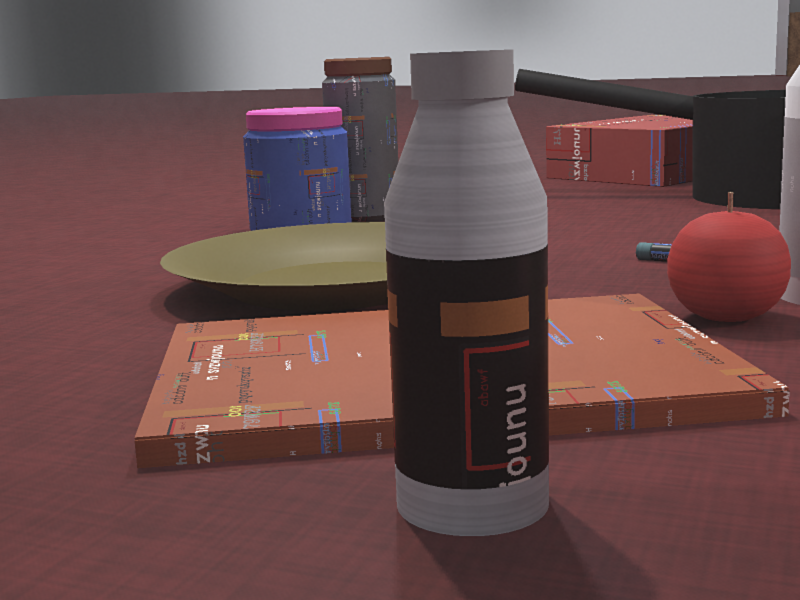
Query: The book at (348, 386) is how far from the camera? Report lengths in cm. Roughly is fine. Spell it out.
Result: Forty-two centimetres.
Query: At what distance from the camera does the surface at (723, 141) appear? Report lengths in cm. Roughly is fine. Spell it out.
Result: Ninety-one centimetres.
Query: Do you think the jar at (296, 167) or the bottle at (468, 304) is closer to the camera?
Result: The bottle.
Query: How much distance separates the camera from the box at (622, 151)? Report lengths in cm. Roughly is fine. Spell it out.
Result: One hundred ten centimetres.
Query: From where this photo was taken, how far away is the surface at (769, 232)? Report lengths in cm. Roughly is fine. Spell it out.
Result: Fifty-two centimetres.
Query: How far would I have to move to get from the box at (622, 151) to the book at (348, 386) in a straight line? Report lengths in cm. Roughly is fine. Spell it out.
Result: Seventy-five centimetres.
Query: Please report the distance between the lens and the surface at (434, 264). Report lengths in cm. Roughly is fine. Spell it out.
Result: Twenty-nine centimetres.
